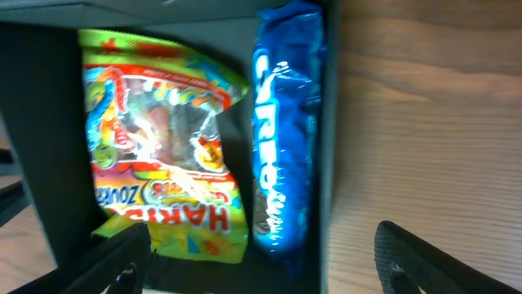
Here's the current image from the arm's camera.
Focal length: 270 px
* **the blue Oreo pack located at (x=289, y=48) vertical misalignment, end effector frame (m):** up by 0.059
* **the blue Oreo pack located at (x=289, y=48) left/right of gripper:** right
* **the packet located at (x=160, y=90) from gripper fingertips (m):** 0.133
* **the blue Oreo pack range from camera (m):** 0.148
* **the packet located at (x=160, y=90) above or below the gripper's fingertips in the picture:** above
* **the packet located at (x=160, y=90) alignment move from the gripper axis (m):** left by 0.069 / up by 0.030
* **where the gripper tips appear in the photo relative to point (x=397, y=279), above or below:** above
